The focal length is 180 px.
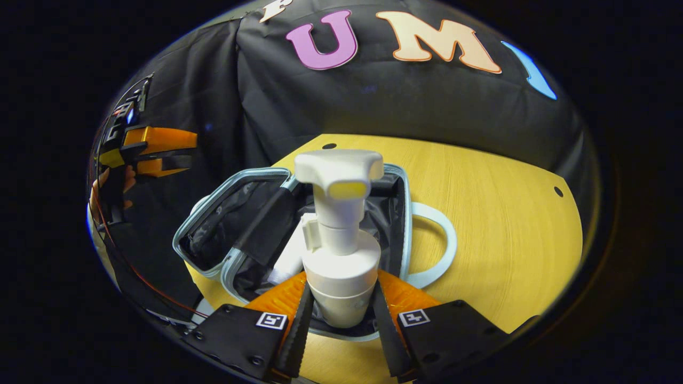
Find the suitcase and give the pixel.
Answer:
[235,234]

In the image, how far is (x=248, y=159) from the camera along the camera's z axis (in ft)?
2.530

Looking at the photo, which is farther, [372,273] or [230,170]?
[230,170]

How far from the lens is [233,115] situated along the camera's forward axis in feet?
1.942

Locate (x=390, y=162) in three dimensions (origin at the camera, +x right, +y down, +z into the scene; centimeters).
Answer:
(14.2, -11.6, 46.8)

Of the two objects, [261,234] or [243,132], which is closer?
[261,234]

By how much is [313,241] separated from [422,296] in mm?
83

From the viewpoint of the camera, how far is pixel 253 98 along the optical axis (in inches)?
24.00

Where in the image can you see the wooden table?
[496,213]

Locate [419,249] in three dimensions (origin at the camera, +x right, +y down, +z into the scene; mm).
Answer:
(127, 97, 246)

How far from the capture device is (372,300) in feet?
0.343

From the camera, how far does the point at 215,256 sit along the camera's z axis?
25.3 centimetres

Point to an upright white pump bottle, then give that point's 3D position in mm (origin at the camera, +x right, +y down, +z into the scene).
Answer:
(339,250), at (-1, 32, 86)

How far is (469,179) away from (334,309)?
445 mm

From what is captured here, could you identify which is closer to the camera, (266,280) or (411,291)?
(411,291)

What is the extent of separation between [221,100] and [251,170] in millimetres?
471

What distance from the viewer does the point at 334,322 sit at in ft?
0.403

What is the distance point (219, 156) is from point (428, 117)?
2.959 ft

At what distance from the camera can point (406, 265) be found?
167mm

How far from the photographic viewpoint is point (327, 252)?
9.0 cm
